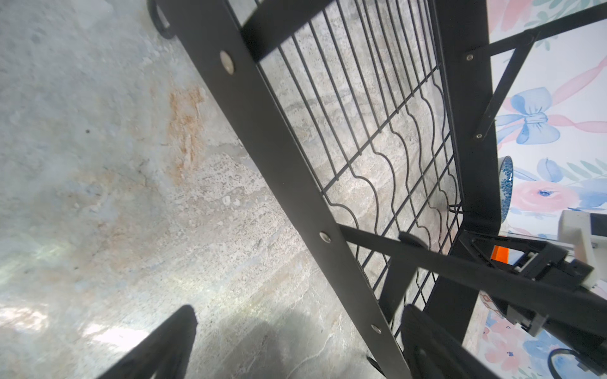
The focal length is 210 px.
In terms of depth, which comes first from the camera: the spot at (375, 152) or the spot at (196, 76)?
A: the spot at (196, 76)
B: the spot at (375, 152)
A
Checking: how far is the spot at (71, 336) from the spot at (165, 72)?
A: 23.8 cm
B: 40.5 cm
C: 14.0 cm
C
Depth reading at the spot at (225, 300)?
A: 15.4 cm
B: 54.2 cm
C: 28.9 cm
A
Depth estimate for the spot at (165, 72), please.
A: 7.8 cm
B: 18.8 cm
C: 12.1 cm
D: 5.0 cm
C
